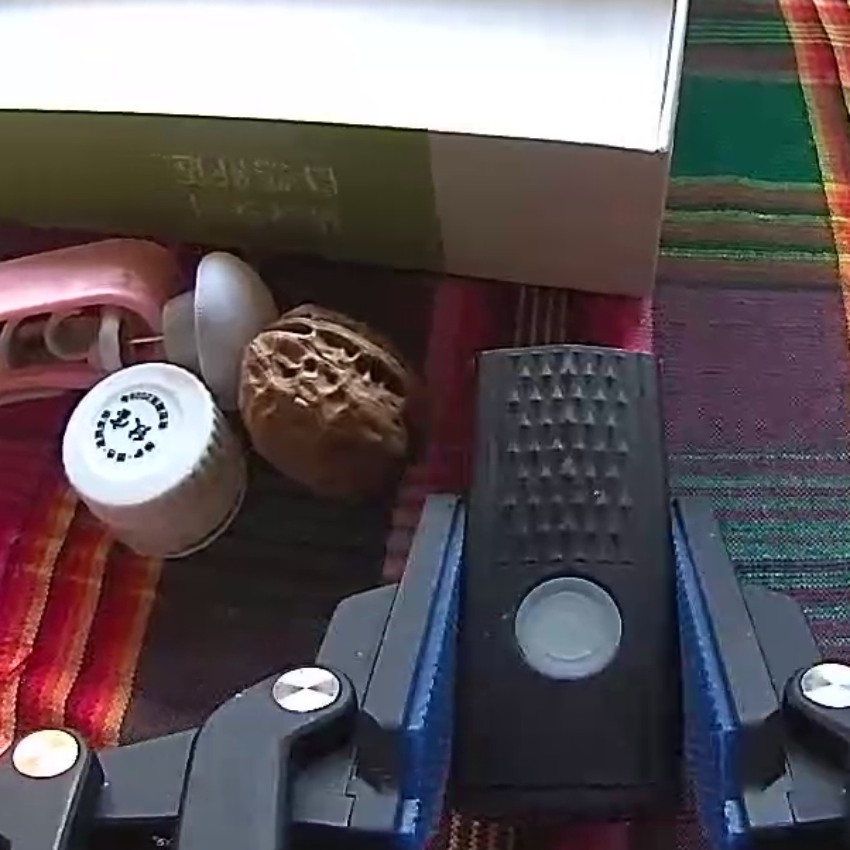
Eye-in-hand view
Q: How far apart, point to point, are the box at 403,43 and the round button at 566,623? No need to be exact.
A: 15 cm.
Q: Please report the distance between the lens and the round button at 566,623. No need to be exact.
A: 10 cm.
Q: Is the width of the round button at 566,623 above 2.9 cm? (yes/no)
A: No.
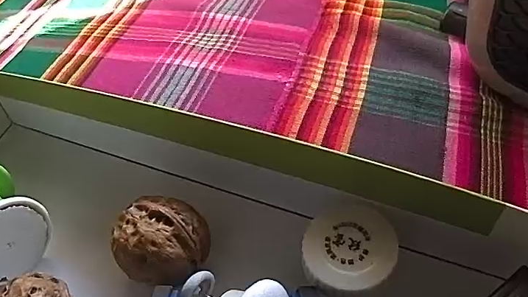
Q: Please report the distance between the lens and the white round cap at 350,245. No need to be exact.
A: 12 cm.
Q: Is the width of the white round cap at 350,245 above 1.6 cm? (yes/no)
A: Yes.
